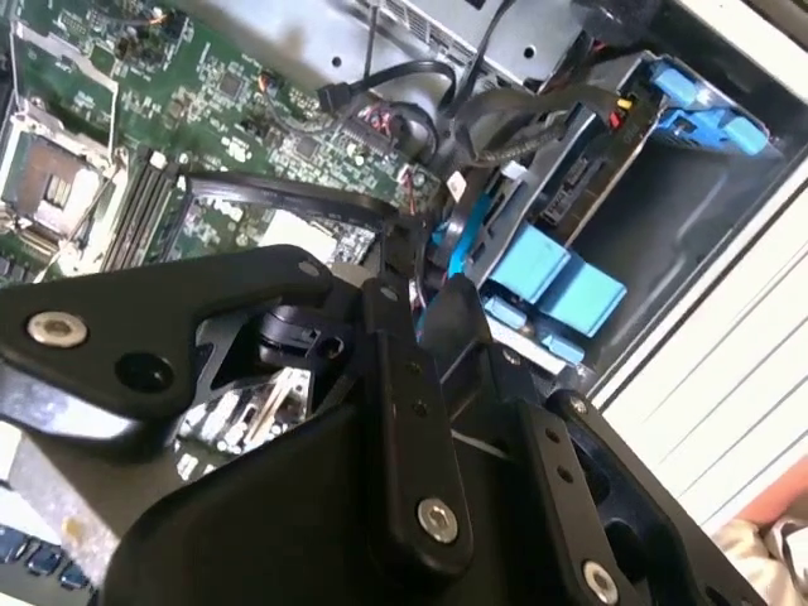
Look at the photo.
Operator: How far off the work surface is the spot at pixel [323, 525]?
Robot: 28.8 centimeters.
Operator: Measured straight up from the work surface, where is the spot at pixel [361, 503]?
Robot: 28.2 centimeters.
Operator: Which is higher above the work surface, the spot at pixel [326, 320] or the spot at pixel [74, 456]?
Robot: The spot at pixel [74, 456].
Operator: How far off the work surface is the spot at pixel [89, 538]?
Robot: 29.1 centimeters.
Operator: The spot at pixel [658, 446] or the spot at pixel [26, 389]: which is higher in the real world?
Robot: The spot at pixel [26, 389].
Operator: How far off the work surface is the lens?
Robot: 33.7 centimeters.
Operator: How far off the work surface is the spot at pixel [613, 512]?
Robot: 26.4 centimeters.
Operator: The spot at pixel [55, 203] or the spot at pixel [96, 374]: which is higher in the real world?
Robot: The spot at pixel [96, 374].
